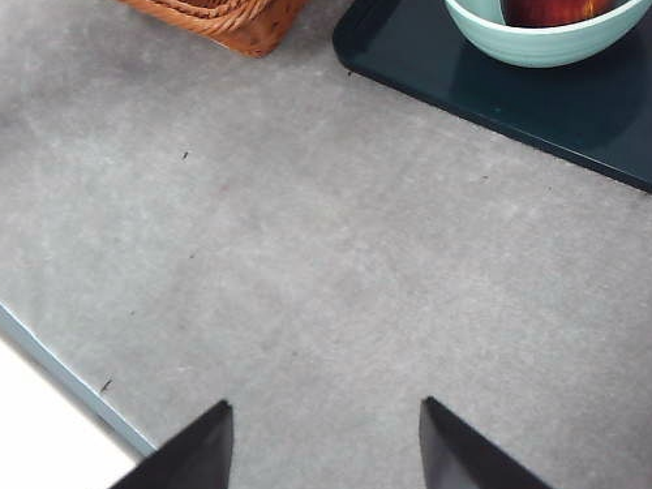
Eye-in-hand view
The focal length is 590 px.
sideways move needed to align with the basket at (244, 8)?
46 mm left
remaining fingertip advance to the dark tray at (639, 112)?
218 mm
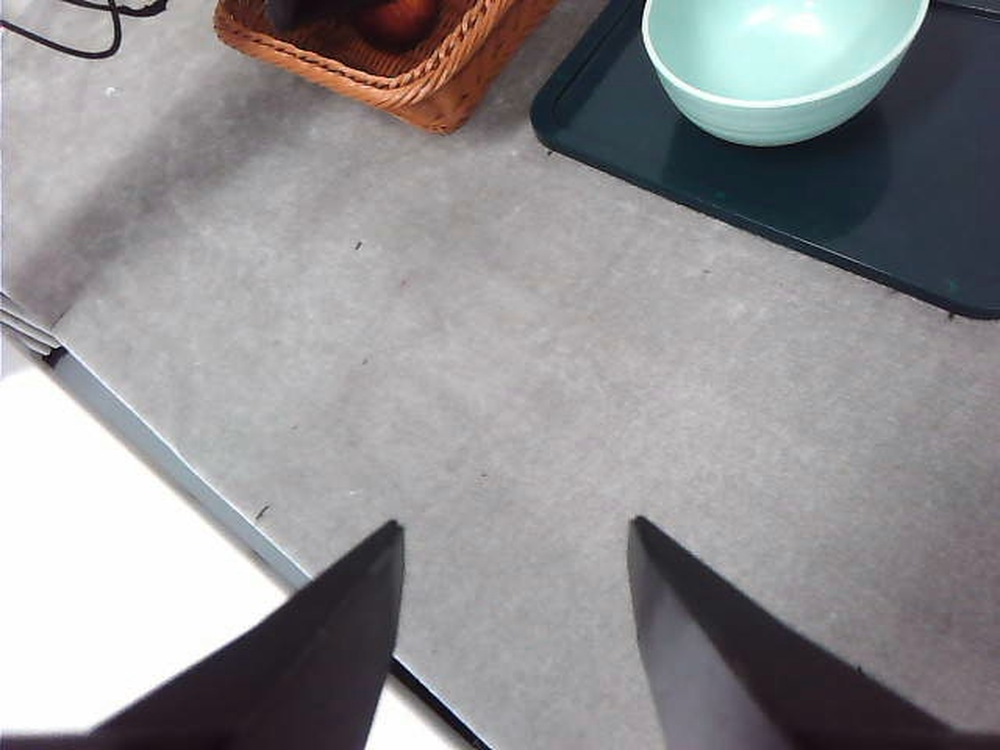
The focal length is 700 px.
sideways move needed to align with the basket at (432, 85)?
41 mm left
remaining fingertip advance to the basket?
284 mm
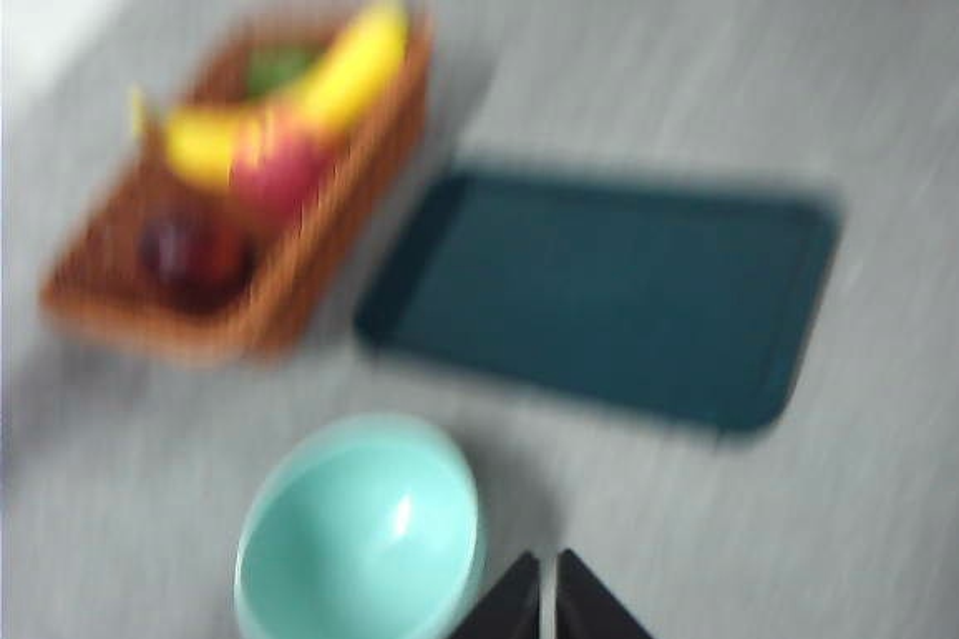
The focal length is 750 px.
sideways move needed to align with the round mint-green bowl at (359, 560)?
98 mm left
remaining fingertip advance to the round mint-green bowl?
232 mm
